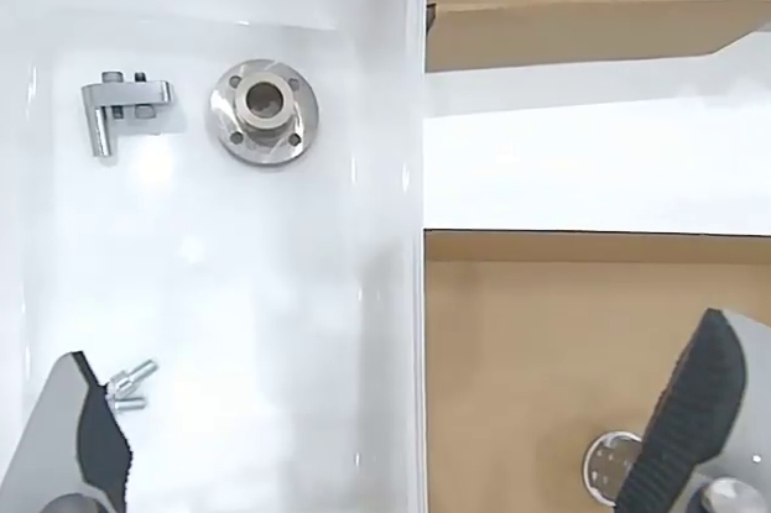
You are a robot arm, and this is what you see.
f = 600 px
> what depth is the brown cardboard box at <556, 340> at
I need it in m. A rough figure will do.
0.35 metres, roughly.
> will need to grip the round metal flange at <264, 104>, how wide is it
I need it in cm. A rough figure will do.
I'd estimate 6 centimetres.
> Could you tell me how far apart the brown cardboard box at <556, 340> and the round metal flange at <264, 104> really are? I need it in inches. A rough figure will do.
Somewhere around 8 inches.
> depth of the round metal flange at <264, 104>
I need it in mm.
Close to 315 millimetres.
